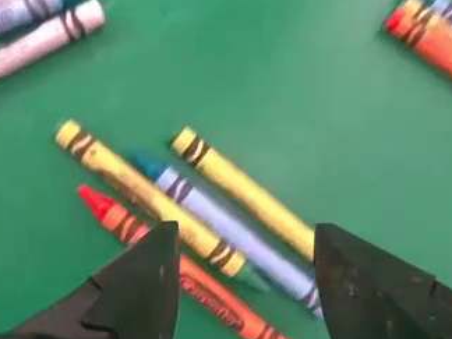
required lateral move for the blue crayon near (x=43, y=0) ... Left
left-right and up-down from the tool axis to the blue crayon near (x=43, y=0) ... Left by 7cm; up by 6cm
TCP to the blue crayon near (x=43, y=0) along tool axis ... 7cm
